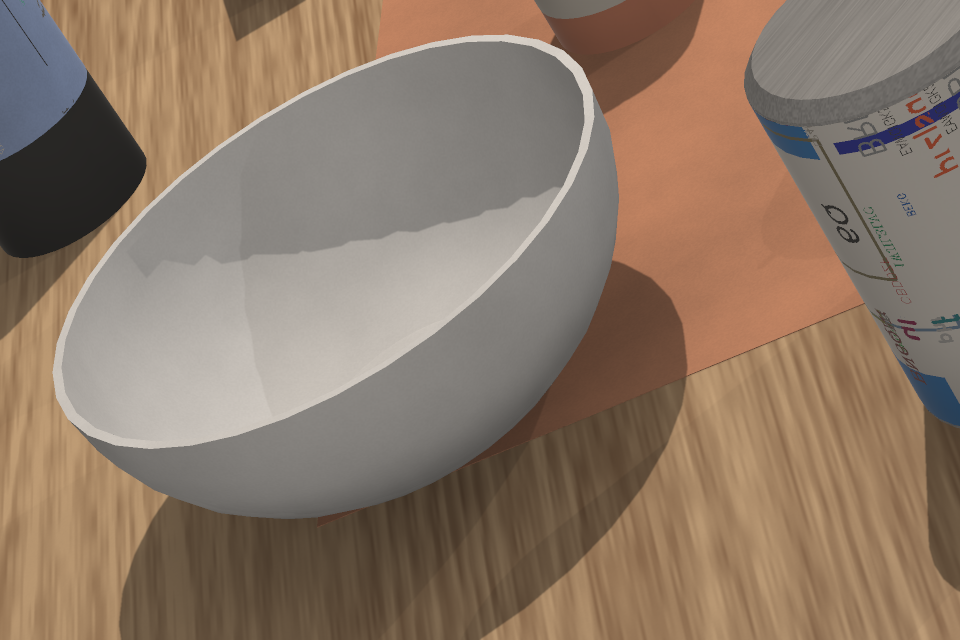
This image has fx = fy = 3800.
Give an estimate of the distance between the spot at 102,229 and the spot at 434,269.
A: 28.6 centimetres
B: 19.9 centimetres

B

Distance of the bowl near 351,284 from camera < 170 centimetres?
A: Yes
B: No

A

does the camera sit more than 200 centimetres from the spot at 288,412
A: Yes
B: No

B

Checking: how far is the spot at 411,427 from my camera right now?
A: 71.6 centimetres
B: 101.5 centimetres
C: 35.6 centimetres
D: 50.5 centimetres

B

